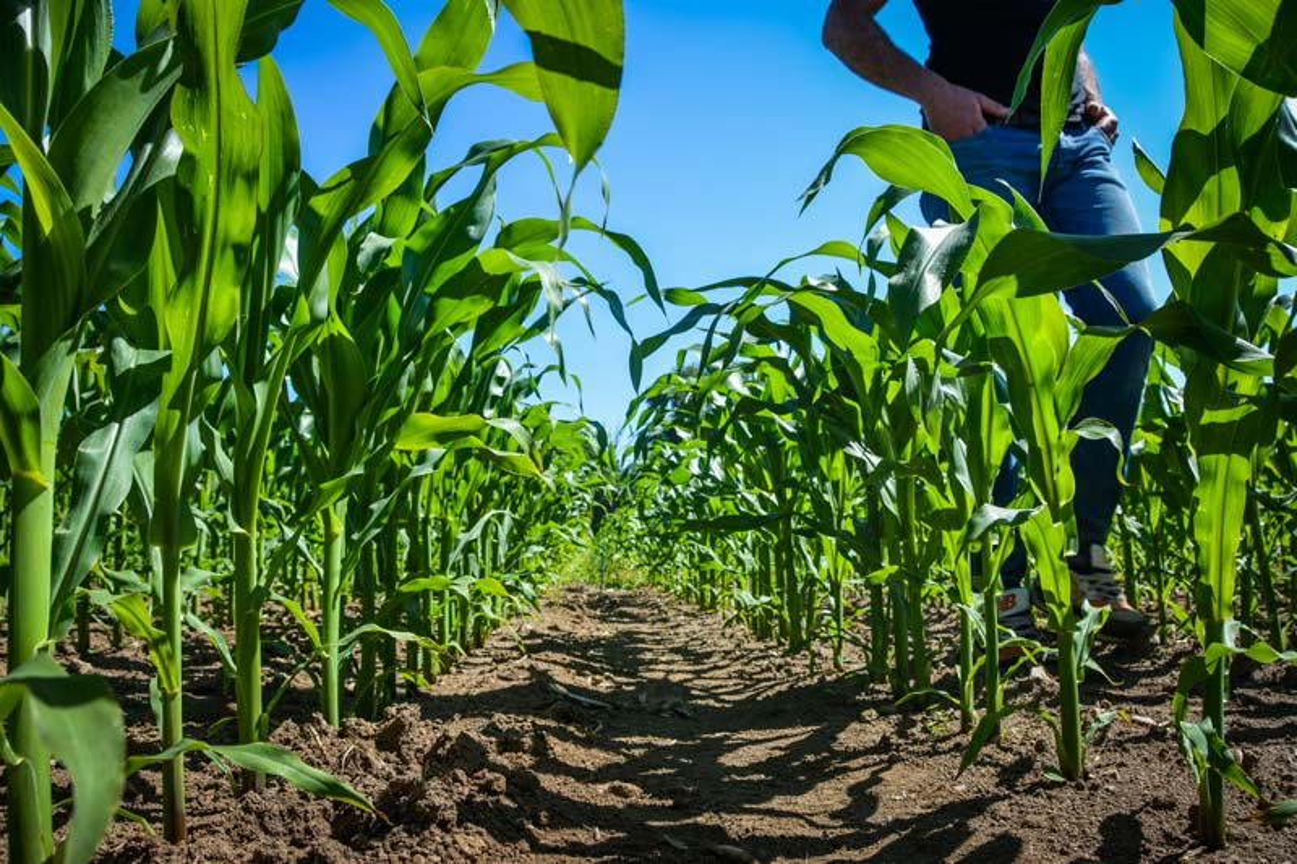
Checking the green corn leaf at [263, 764] against the sneaker at [1104, 594], the farther from the camera turns out to be the sneaker.
The sneaker at [1104, 594] lies at a distance from the green corn leaf at [263, 764] of about five feet.
